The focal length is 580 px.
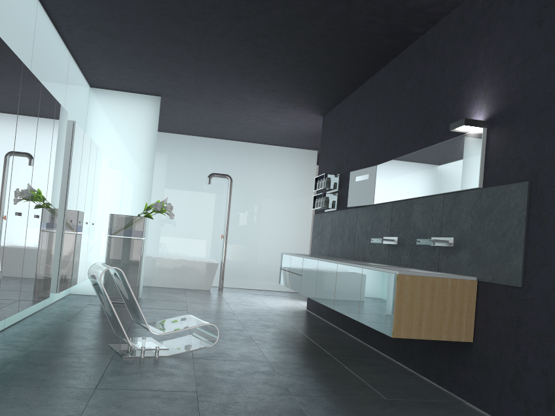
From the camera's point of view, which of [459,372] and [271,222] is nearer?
[459,372]

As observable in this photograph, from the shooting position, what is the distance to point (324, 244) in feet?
33.5

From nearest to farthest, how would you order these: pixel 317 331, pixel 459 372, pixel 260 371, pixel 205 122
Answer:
pixel 459 372, pixel 260 371, pixel 317 331, pixel 205 122

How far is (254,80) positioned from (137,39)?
207 cm

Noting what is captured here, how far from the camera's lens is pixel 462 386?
16.4 ft

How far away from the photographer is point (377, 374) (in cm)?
577

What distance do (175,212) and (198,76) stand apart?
588cm

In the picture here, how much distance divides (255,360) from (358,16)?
387 centimetres

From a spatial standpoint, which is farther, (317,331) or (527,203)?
(317,331)

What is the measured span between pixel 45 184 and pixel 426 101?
4222 millimetres

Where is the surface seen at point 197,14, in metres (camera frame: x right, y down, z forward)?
(-0.92, -2.23, 6.81)

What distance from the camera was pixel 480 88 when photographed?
5260mm

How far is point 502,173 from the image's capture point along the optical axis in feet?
15.6

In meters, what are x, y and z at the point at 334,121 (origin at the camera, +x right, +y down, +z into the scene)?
(1.03, -1.57, 10.52)

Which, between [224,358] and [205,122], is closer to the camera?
[224,358]

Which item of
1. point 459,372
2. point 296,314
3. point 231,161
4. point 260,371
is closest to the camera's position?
point 459,372

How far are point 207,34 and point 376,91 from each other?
8.18 ft

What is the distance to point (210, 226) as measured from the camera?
48.5 ft

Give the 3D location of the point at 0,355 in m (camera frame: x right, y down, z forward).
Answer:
(-2.51, 1.34, 5.30)

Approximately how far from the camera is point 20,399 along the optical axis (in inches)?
158

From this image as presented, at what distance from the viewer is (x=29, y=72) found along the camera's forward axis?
5250mm

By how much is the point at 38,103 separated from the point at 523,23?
14.4 ft

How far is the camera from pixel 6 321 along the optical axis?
6640 mm
